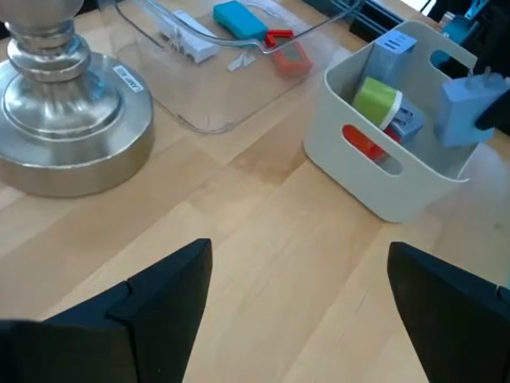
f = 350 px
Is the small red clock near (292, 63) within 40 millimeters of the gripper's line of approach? No
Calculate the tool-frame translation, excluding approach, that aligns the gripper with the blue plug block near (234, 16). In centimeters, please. 5 centimeters left, 11 centimeters up
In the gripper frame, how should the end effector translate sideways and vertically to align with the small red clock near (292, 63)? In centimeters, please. 1 centimeter right, 6 centimeters up
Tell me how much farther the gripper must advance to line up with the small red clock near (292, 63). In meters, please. 0.26 meters
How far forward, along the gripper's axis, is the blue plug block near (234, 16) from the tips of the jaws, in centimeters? 35 centimeters
